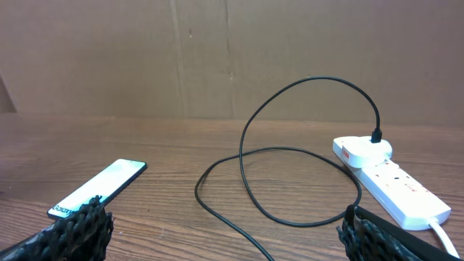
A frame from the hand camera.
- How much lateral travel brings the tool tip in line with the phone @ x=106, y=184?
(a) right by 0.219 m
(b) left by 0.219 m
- b
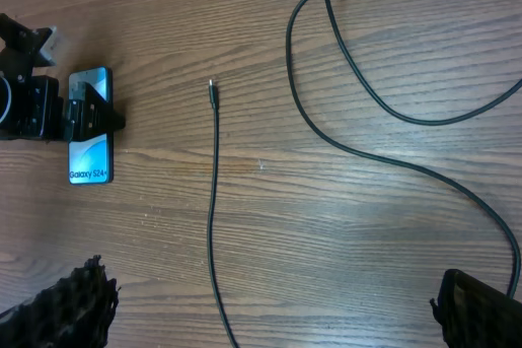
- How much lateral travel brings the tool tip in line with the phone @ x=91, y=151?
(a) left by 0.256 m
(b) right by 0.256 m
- a
